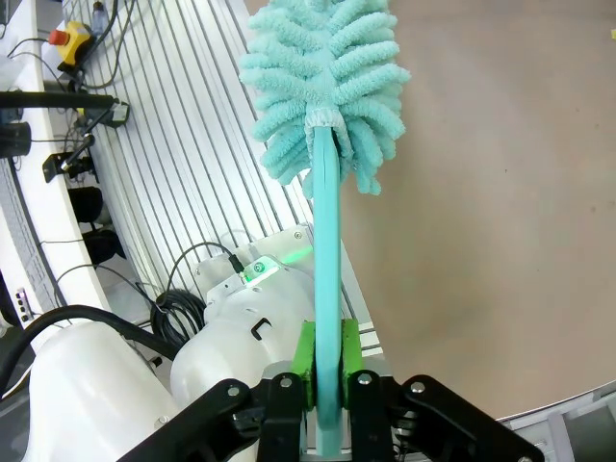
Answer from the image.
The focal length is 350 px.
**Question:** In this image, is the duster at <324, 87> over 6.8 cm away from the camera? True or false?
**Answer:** True.

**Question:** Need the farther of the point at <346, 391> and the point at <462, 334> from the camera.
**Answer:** point at <462, 334>

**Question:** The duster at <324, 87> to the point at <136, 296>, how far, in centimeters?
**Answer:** 69.5

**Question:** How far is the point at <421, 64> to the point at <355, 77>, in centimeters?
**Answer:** 21.8

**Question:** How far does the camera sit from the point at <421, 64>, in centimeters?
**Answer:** 28.8

